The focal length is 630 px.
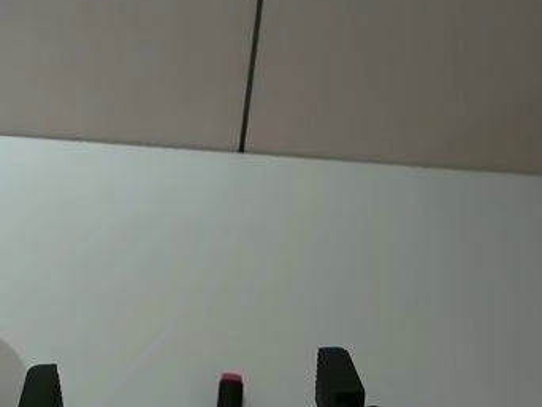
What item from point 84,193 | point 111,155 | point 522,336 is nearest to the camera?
point 522,336

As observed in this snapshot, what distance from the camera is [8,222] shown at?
438 mm

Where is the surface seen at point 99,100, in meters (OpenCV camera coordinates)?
(-0.144, -0.087, 0.509)

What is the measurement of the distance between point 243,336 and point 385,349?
3.58 inches

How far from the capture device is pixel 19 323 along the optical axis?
37.4 cm

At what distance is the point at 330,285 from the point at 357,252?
42 millimetres

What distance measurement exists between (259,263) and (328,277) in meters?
0.049

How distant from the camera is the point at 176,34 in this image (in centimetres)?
47.4

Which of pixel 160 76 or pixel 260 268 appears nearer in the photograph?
pixel 260 268

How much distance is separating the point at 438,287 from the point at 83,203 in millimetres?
266

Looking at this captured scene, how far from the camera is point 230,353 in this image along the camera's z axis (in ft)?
1.270

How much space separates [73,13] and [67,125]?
0.105 metres

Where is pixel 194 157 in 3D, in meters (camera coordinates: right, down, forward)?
(-0.066, -0.039, 0.527)

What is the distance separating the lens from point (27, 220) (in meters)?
0.442

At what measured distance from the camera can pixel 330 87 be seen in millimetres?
516

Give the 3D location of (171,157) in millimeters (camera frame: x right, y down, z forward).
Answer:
(-84, -39, 523)

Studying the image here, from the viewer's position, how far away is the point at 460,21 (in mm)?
484

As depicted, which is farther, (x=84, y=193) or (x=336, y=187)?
(x=336, y=187)

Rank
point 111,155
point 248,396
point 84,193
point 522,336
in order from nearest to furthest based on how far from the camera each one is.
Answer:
point 248,396, point 522,336, point 84,193, point 111,155

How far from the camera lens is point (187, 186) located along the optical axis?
0.500m

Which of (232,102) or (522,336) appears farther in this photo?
(232,102)

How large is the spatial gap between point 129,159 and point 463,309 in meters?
0.279

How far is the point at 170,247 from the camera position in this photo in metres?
0.445
